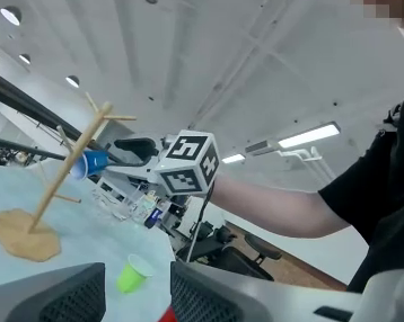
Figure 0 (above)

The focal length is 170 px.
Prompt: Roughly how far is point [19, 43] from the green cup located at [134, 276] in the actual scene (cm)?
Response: ~803.6 centimetres

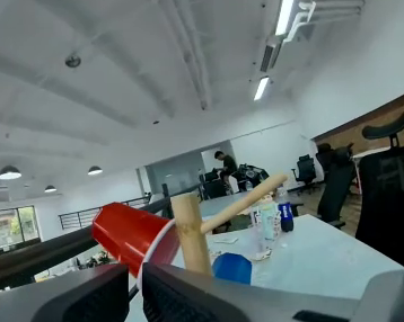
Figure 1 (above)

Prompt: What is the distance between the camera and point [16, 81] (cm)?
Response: Roughly 176.0 centimetres from the viewpoint.

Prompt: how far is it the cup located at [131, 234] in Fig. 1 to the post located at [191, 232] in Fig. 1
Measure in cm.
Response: Looks like 5.2 centimetres.

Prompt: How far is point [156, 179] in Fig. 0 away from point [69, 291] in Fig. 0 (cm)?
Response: Estimated: 21.5 centimetres.

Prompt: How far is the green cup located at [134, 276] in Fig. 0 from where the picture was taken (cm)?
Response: 31.8 centimetres from the camera.

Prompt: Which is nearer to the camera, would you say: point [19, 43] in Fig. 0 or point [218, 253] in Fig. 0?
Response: Point [218, 253] in Fig. 0 is closer to the camera.

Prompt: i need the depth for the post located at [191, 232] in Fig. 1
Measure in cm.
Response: 12.9 centimetres or so.

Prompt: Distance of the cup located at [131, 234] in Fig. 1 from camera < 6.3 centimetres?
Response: No.

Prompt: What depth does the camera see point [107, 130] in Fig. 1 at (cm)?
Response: Point [107, 130] in Fig. 1 sits about 526.7 centimetres away.

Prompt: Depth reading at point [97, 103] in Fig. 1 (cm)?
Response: The depth is 384.9 centimetres.

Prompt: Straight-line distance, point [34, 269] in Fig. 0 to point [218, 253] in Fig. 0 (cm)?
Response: Looks like 161.7 centimetres.

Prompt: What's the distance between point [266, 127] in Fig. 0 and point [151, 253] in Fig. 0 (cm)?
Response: The distance is about 420.2 centimetres.

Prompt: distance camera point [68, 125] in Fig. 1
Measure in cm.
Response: 385.3 centimetres.

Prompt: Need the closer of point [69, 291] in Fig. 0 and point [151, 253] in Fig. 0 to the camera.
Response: Point [69, 291] in Fig. 0 is the nearer one.

